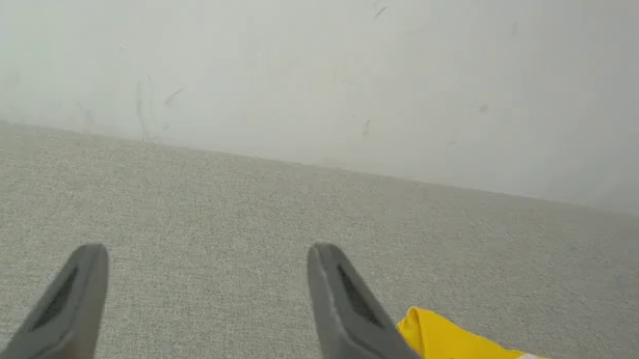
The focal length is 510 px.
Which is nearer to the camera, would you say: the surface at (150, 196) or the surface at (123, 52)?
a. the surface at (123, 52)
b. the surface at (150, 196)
b. the surface at (150, 196)
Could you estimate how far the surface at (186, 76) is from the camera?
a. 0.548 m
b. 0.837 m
a. 0.548 m
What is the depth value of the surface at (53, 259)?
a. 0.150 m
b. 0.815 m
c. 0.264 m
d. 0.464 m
c. 0.264 m
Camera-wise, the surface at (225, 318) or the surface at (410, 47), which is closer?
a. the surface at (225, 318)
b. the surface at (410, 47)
a. the surface at (225, 318)
